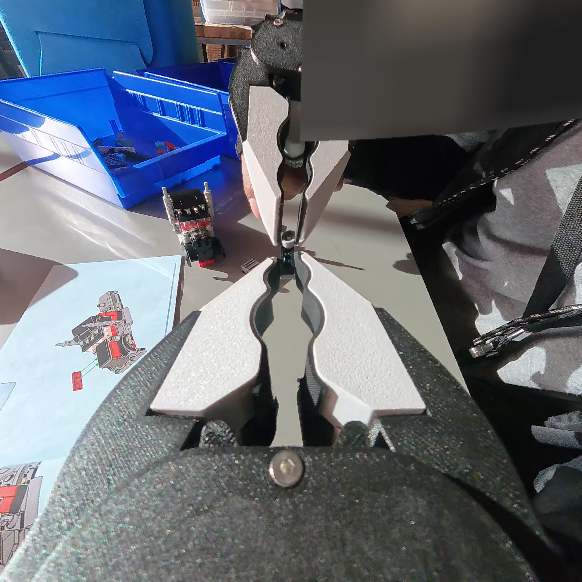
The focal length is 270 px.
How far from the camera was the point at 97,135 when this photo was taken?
507 mm

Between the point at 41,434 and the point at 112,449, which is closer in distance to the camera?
the point at 112,449

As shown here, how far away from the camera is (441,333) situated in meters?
0.24

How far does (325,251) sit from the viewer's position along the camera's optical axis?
313mm

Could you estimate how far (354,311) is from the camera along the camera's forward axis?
9.5 centimetres

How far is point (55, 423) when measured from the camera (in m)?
0.17

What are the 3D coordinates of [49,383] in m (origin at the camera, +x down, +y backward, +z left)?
(0.065, -0.189, 0.172)

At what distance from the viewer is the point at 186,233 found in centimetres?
26.8

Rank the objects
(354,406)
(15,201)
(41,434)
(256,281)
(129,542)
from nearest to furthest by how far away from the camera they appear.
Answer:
(129,542) < (354,406) < (256,281) < (41,434) < (15,201)

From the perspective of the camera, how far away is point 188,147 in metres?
0.38

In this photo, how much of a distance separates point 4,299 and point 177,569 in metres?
0.31

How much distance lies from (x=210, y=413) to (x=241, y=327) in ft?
0.10

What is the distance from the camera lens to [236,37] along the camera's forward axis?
1.33 m

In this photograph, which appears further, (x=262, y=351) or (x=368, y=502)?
(x=262, y=351)

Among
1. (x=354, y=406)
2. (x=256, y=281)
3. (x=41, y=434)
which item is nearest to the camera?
(x=354, y=406)

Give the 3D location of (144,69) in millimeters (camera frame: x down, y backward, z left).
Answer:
(-423, -502, 282)

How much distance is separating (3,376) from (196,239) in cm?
17.5

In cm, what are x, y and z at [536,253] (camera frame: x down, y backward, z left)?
(-3.1, -22.8, -20.4)

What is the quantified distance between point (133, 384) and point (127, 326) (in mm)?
184

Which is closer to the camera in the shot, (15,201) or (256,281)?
(256,281)

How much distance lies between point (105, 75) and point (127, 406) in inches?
26.12

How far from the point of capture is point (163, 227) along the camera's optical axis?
328mm

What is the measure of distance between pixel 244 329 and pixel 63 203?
1.359 ft
